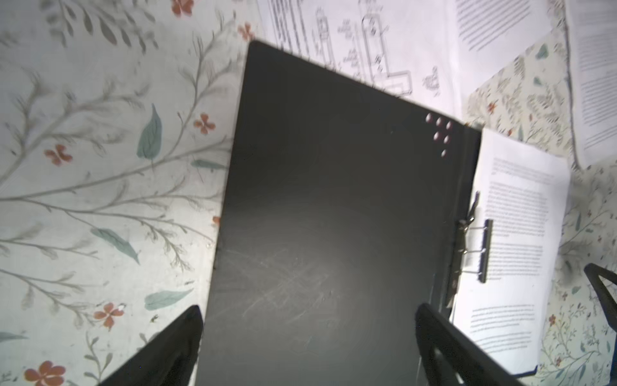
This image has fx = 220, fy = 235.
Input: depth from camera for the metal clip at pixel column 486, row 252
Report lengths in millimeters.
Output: Approximately 268 mm.
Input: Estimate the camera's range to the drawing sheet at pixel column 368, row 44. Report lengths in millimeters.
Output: Approximately 206 mm.
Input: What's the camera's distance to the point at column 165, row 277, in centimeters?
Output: Approximately 15.9 cm.
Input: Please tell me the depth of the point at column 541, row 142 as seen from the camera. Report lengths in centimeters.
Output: Approximately 31.4 cm.
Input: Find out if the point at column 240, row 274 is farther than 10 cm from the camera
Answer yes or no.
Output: Yes.
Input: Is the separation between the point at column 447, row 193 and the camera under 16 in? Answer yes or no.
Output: Yes.
